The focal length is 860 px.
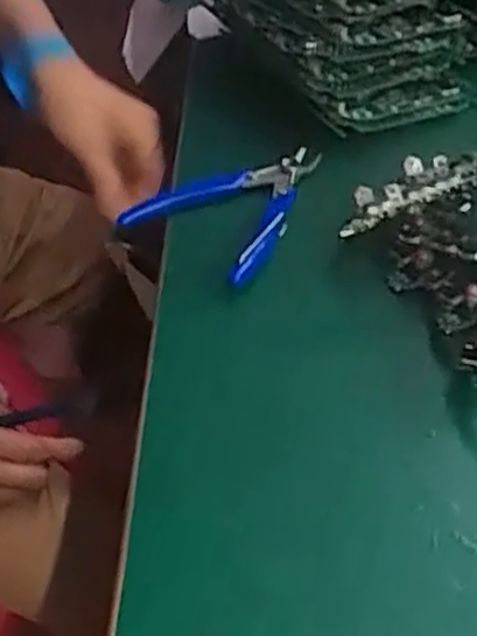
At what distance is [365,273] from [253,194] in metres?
0.11

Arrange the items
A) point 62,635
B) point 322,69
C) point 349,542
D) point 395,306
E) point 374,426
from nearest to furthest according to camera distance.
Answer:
point 349,542 < point 374,426 < point 395,306 < point 322,69 < point 62,635

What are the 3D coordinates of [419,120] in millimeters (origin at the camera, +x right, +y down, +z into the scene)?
(120, -130, 569)

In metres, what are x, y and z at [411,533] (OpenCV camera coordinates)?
(0.072, 0.090, 0.360)

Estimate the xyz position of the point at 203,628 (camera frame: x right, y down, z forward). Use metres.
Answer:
(-0.014, 0.122, 0.338)

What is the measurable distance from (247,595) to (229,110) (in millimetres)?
513

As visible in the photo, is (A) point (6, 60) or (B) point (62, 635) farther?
(B) point (62, 635)

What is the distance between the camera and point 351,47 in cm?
53.7

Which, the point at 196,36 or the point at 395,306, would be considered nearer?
the point at 395,306

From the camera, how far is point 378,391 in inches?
16.53

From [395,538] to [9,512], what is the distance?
387 mm

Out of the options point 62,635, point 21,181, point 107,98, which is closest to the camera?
point 107,98

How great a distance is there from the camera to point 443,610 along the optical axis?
1.091 feet

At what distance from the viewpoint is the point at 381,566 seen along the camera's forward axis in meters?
0.35

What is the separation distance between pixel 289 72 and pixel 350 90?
69mm

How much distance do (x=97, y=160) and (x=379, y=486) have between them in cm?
34.4

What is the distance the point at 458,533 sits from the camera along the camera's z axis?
35.6cm

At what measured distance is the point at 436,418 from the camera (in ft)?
1.30

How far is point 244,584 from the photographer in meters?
0.35

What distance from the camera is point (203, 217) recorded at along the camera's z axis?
53.6cm

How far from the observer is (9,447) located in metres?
0.64

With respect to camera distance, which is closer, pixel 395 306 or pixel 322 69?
pixel 395 306
